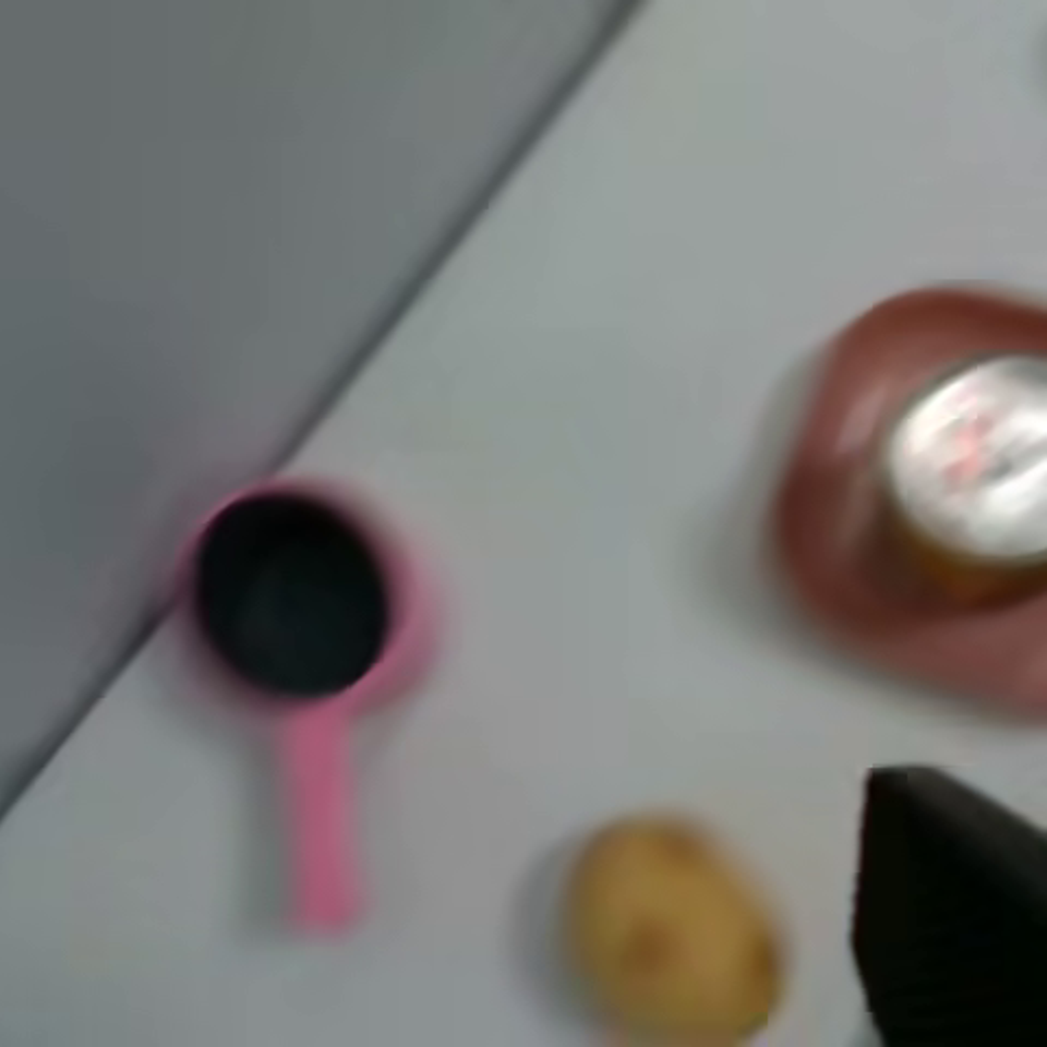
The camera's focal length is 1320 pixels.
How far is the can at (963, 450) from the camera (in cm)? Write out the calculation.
True span ≈ 7.8 cm
Opposite edges: (963, 367), (963, 603)
Apparent span = 603 − 367 = 236 px
Distance from the camera = focal length × true span / apparent span = 1320 × 7.8 / 236 = 43.6 cm
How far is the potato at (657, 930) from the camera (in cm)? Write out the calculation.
True span ≈ 6.6 cm
Opposite edges: (561, 930), (777, 930)
Apparent span = 777 − 561 = 216 px
Distance from the camera = focal length × true span / apparent span = 1320 × 6.6 / 216 = 40.3 cm
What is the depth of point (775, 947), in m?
0.405
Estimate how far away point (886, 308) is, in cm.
47.7
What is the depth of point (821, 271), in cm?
48.7
